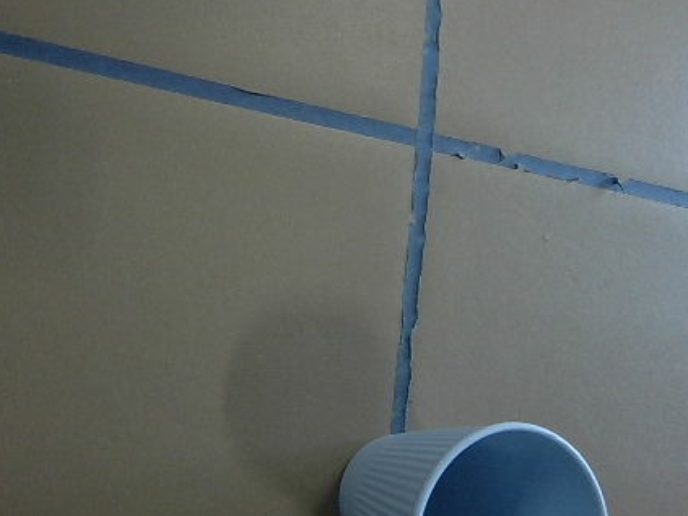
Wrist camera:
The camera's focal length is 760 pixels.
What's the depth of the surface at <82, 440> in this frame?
329 mm.

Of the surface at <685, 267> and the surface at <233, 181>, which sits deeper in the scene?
The surface at <685, 267>.

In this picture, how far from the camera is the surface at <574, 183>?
435 mm.

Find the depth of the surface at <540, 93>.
435 mm.

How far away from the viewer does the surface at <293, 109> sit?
380 mm.

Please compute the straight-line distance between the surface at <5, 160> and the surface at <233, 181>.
99 mm.

